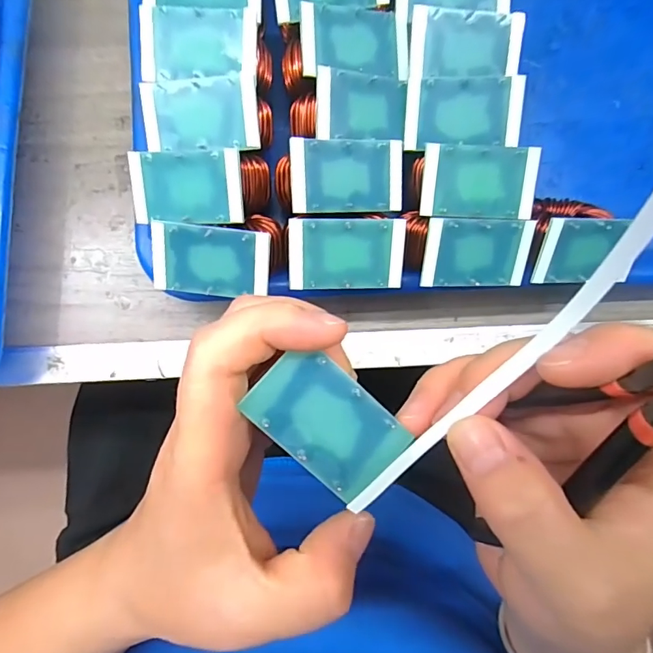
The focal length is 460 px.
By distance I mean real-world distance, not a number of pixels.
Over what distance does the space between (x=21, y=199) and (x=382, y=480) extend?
241 millimetres

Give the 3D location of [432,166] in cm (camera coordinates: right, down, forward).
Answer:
(4.6, -6.9, 19.7)

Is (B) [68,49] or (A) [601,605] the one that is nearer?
(A) [601,605]

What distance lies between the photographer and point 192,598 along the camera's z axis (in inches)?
5.28

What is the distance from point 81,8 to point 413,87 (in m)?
0.194

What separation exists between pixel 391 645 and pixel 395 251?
189 millimetres

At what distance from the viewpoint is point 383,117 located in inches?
8.04

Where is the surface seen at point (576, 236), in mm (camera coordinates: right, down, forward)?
(108, -39, 197)

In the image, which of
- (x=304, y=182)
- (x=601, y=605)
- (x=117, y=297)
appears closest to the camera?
(x=601, y=605)

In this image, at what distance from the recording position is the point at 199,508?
134mm

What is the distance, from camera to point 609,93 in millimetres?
253

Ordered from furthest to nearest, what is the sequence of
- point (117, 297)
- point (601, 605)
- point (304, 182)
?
point (117, 297), point (304, 182), point (601, 605)

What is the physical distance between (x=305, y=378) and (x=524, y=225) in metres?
0.127

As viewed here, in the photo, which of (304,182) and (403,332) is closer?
(304,182)

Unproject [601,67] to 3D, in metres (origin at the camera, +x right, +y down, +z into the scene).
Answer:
(0.152, -0.143, 0.252)

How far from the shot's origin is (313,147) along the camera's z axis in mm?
191

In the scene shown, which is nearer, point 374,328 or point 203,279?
point 203,279

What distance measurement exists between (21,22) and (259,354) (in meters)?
0.222

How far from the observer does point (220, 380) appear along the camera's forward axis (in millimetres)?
127

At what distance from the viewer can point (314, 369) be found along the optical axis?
5.52 inches

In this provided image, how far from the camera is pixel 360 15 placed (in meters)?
0.198

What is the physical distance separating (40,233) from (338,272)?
0.169m

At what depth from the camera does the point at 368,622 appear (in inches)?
8.94
